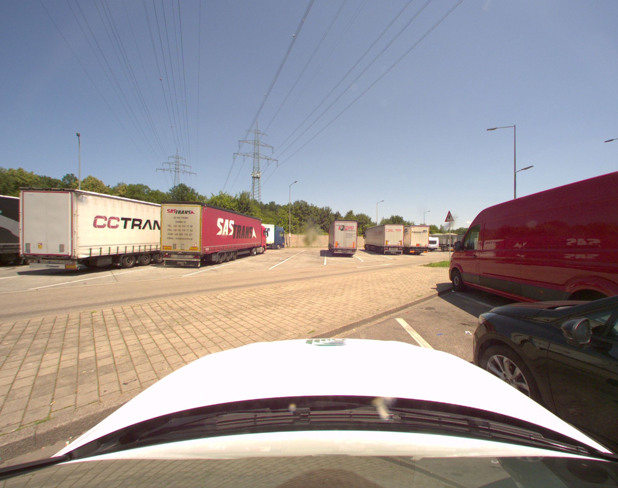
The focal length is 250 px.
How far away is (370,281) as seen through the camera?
357 inches

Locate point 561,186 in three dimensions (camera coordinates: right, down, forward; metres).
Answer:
(4.38, -0.98, 4.05)

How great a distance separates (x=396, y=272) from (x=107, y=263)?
49.4 ft

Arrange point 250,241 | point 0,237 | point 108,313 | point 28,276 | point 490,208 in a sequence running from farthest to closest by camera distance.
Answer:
point 250,241, point 0,237, point 28,276, point 490,208, point 108,313

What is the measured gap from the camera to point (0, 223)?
48.1ft

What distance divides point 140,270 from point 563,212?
57.3 ft

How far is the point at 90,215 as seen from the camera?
41.9ft

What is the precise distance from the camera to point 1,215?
48.2 ft

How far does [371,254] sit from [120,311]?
28774 millimetres

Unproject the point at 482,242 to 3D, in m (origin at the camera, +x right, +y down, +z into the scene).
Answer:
(4.59, -0.03, 6.31)

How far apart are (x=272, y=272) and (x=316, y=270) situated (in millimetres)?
2626

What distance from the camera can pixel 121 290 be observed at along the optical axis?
28.7ft

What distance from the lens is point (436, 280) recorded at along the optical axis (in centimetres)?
930

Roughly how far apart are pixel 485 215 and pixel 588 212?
2812mm

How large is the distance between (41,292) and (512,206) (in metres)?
14.2

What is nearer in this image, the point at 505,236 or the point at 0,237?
the point at 505,236

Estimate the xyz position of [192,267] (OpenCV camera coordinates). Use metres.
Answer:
(-7.41, 1.46, 16.36)

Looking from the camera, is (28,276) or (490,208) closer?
(490,208)

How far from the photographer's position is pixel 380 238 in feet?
111

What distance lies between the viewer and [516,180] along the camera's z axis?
2168cm

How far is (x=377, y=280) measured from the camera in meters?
9.47

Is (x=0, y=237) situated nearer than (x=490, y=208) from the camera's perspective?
No

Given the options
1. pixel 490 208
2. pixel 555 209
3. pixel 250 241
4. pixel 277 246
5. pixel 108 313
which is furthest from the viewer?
pixel 277 246
